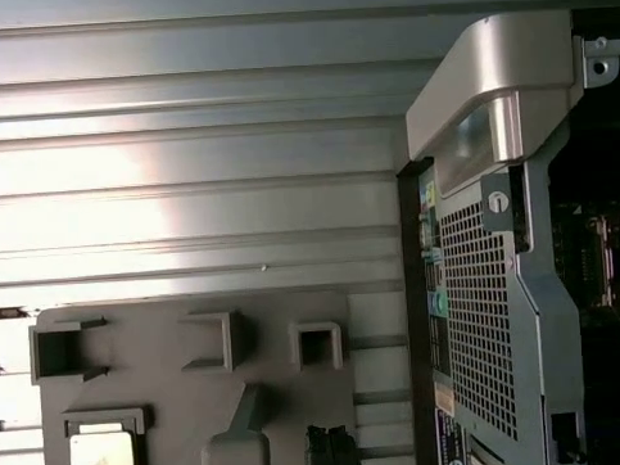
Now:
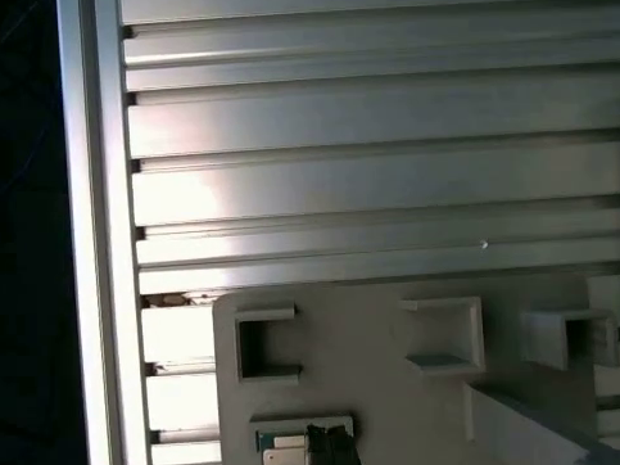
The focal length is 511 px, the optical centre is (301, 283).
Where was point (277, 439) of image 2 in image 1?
[82, 427]
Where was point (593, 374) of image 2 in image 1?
[354, 374]
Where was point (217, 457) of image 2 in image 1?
[40, 443]
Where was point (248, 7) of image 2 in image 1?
[69, 72]
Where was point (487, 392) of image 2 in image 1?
[250, 390]
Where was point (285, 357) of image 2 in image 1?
[95, 360]
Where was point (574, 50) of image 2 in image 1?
[338, 108]
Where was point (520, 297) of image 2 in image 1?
[290, 311]
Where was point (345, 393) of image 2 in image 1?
[144, 390]
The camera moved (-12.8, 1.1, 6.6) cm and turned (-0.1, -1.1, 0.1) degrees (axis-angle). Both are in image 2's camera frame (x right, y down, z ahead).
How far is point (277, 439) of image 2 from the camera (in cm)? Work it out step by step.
Match in image 1: (82, 427)
Lens distortion: small
Without the rotation = (82, 427) rotated by (0.1, 1.1, -0.1) degrees = (94, 425)
Parallax in x = 94 - 277 = -183 px
Pixels from centre = 94 - 301 = -207 px
Depth = (focal length * move right - pixels from centre * move ahead) / parallax = (511 * (-12.8) - (-207) * 6.6) / (-183) = (-6540.8 - (-1366.2)) / (-183) = -5174.6 / (-183) = 28.3 cm
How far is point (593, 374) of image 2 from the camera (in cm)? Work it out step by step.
Match in image 1: (354, 374)
Lens distortion: small
Without the rotation = (354, 374) rotated by (0.1, 1.1, -0.1) degrees = (364, 373)
Parallax in x = 364 - 593 = -229 px
Pixels from centre = 364 - 301 = 63 px
Depth = (focal length * move right - pixels from centre * move ahead) / parallax = (511 * (-12.8) - 63 * 6.6) / (-229) = (-6540.8 - 415.8) / (-229) = -6956.6 / (-229) = 30.4 cm
